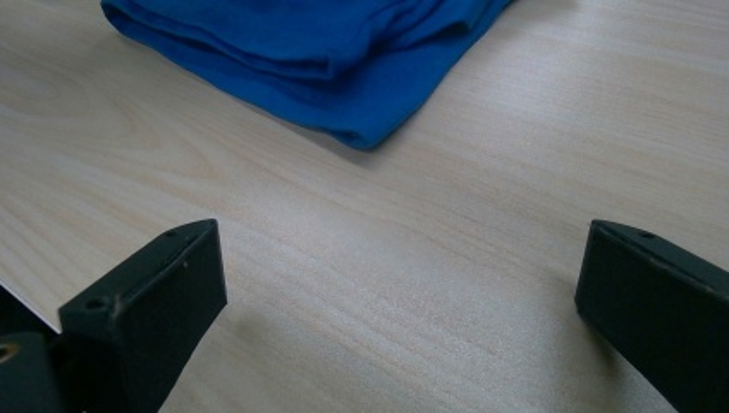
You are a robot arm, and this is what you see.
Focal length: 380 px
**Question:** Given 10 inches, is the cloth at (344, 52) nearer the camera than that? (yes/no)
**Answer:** yes

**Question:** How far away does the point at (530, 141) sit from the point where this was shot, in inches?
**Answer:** That's 5.1 inches.

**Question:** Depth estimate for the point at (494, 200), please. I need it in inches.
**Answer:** It's about 4.6 inches away.

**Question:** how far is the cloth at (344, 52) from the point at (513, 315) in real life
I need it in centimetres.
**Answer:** Approximately 10.3 centimetres.

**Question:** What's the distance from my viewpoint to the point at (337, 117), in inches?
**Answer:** Around 5.3 inches.

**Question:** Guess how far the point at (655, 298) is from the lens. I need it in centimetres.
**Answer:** Roughly 6.4 centimetres from the viewpoint.

